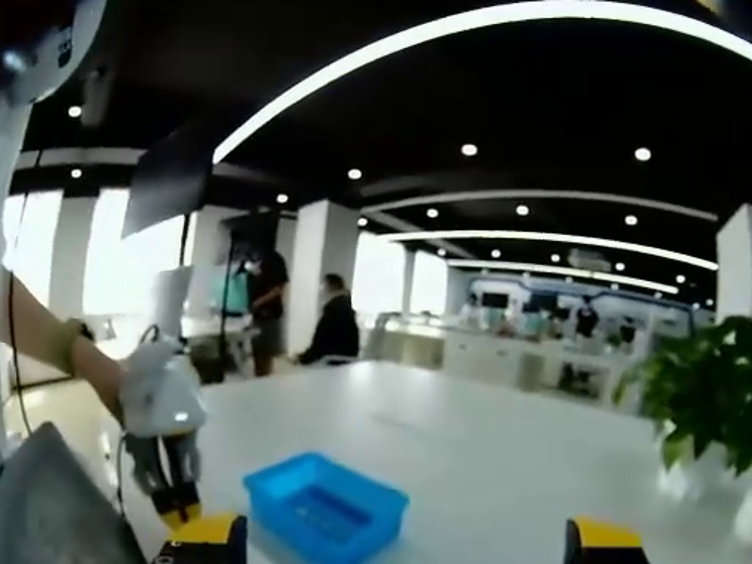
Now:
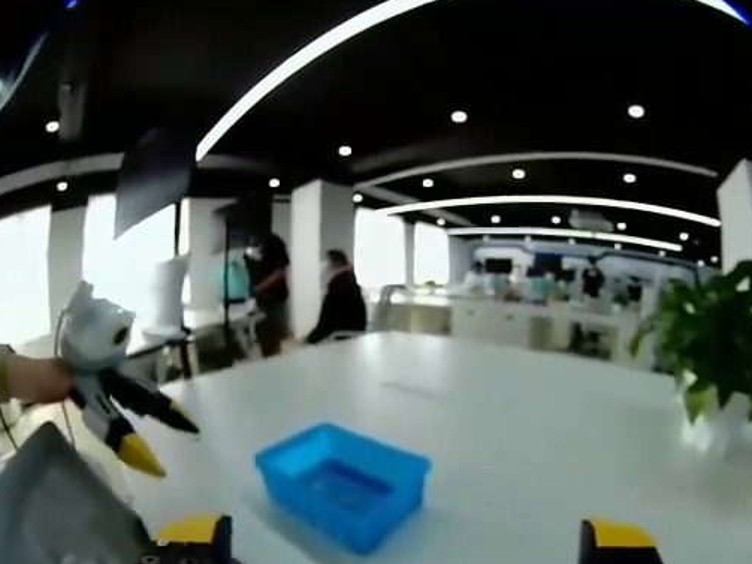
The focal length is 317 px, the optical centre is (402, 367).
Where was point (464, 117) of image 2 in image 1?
[474, 150]
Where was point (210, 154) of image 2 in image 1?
[224, 162]
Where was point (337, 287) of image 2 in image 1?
[332, 311]
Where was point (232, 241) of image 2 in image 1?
[236, 254]
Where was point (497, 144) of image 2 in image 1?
[504, 179]
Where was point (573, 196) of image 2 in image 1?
[574, 235]
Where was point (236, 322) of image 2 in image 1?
[232, 335]
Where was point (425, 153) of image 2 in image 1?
[432, 182]
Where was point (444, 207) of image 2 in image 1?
[446, 237]
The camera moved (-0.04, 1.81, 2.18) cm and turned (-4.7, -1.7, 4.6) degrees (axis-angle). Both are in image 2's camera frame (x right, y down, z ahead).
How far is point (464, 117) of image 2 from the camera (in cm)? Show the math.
Same point in image 1: (474, 150)
Lens distortion: too large to triangulate
Depth by eye ≈ 225.8 cm
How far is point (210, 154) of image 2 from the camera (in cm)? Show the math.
Same point in image 1: (224, 162)
Lens distortion: too large to triangulate
Depth by eye ≈ 249.5 cm
